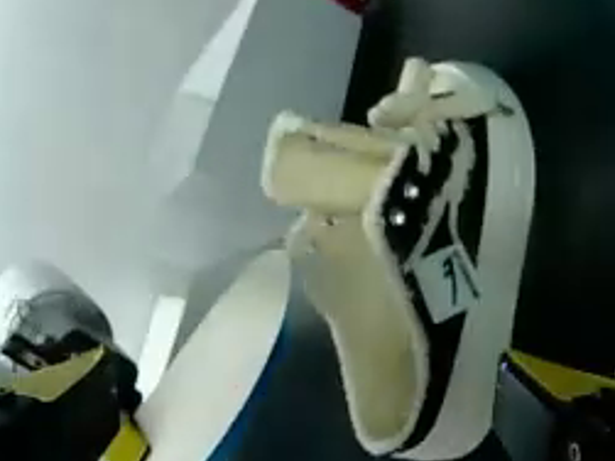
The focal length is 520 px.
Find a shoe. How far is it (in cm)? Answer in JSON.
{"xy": [407, 241], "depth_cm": 24.8}
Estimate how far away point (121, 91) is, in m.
1.704
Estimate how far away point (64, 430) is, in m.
0.079
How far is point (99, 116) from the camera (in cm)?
165.4
